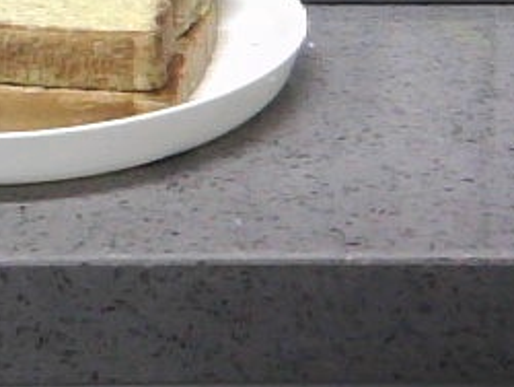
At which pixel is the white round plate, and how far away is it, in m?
(260, 33), 0.398 m
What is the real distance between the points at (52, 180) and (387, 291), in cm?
9.9
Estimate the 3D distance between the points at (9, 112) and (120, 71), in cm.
3.6
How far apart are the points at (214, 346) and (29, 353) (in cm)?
4.9
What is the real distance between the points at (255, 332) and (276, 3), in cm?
16.6
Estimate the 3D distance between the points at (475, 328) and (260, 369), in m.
0.06
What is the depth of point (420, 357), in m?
0.27
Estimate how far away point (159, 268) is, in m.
0.26
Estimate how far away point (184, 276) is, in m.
0.26
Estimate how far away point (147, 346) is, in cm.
26.7
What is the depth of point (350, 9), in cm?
44.2
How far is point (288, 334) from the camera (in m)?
0.27
